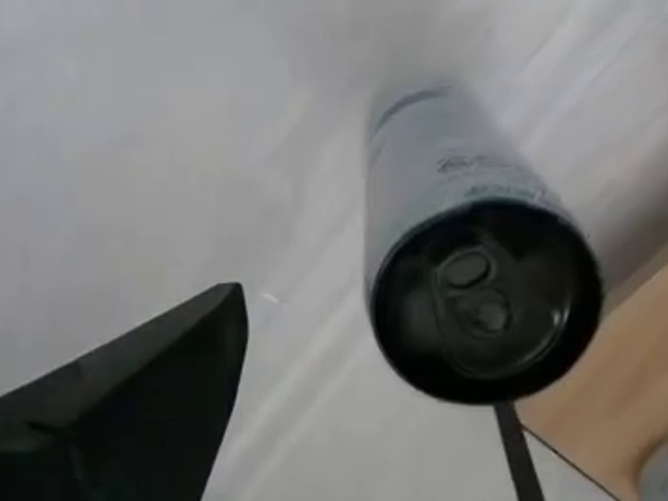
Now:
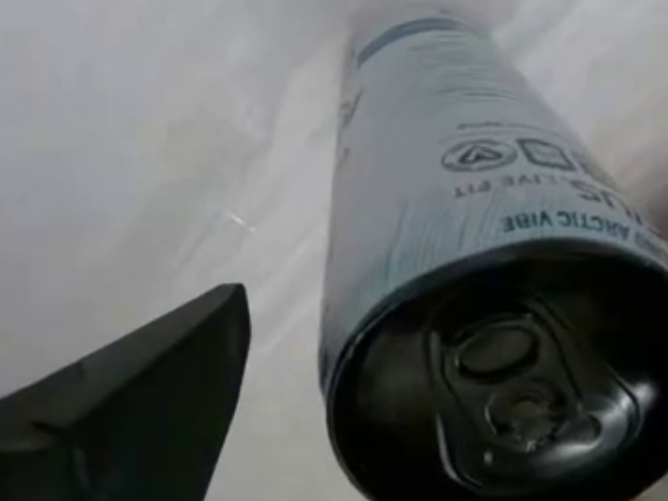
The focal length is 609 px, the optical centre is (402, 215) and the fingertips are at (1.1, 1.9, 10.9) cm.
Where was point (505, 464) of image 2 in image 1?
[482, 350]
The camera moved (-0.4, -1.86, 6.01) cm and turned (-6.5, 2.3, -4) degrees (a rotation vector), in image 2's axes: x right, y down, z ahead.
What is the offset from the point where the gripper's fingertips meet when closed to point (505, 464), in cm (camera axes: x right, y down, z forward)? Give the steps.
Same point in image 1: (482, 350)
Lens distortion: small
With the camera's turn undone = (482, 350) rotated by (6.5, -2.3, 4) degrees = (449, 283)
Parallax in y = 283 − 464 = -181 px
Pixels from centre = 283 − 215 = 68 px
Depth = (focal length × move down − pixels from centre × move ahead) / parallax = (609 × (-1.86) − 68 × 6.01) / (-181) = (-1132.74 − 408.68) / (-181) = -1541.42 / (-181) = 8.5 cm
Right of the camera = (x − centre x) × depth / focal length = (505 − 402) × 8.5 / 609 = 1.4 cm
Down from the camera = (y − centre y) × depth / focal length = (464 − 215) × 8.5 / 609 = 3.5 cm
From the fingertips = (right, down, depth) − fingertips = (1.4, 3.5, 8.5) − (1.1, 1.9, 10.9) = (0.3, 1.6, -2.4) cm
Between the fingers? maybe
